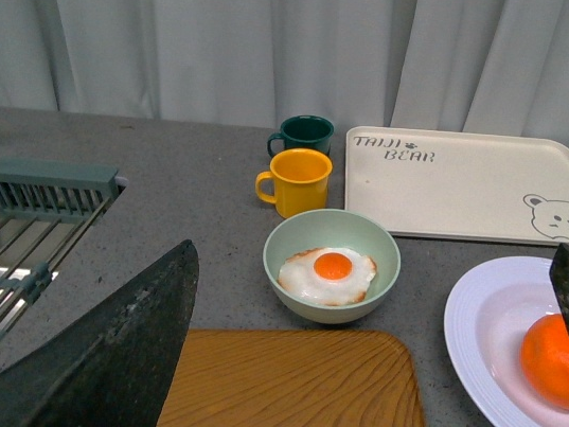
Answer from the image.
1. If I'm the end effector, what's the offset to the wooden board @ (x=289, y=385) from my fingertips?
4.4 centimetres to the left / 24.8 centimetres down / 13.3 centimetres forward
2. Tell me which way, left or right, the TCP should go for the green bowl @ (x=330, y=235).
left
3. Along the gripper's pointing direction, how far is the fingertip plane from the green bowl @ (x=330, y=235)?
29.6 centimetres
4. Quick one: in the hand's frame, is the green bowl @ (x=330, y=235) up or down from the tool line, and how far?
22.2 centimetres down
